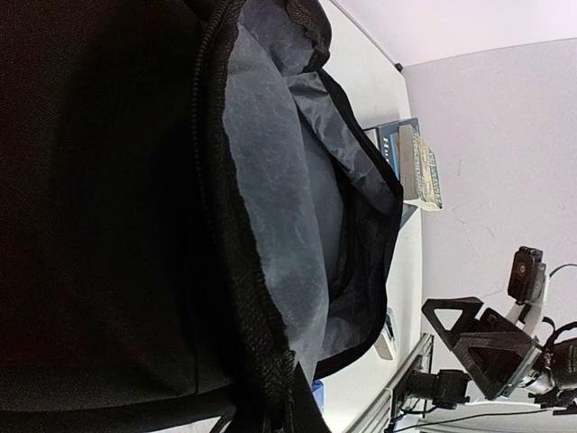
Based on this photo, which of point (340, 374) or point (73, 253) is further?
point (340, 374)

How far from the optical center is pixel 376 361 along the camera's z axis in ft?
1.557

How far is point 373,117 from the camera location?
51.1 centimetres

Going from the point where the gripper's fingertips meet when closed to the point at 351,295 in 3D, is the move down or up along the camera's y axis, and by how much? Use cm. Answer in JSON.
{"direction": "down", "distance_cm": 3.7}

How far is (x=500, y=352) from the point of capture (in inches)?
8.19

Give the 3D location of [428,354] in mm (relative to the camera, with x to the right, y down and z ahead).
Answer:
(409, 398, 719)

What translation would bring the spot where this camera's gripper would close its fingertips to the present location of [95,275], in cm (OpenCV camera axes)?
(-7.8, -2.5, 1.8)

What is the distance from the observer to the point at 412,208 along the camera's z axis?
0.546 metres

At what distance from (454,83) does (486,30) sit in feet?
0.584

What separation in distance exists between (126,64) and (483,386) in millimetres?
351

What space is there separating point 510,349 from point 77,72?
355 millimetres

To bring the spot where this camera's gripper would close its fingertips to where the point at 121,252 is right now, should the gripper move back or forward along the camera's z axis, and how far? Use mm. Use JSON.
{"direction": "forward", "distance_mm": 29}

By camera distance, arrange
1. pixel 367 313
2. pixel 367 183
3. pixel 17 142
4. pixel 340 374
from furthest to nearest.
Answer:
pixel 340 374 > pixel 367 183 > pixel 367 313 > pixel 17 142

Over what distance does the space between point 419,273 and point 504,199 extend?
286mm

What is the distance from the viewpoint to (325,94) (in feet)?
1.001

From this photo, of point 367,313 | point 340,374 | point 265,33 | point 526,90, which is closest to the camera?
point 265,33

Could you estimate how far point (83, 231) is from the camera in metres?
0.111

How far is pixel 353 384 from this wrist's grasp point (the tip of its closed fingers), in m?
0.396

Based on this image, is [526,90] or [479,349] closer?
[479,349]

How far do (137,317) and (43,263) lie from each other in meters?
0.047

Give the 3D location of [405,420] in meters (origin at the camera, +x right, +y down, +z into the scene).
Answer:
(0.312, 0.526, 0.603)

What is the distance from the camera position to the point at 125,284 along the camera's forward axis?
12.0 centimetres

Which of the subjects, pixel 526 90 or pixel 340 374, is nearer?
pixel 340 374

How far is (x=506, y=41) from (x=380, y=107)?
1.475 feet

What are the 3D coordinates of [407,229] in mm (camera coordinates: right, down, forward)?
(277, 40, 629)

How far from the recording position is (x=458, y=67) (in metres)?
0.666

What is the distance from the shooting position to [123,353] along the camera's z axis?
0.355ft
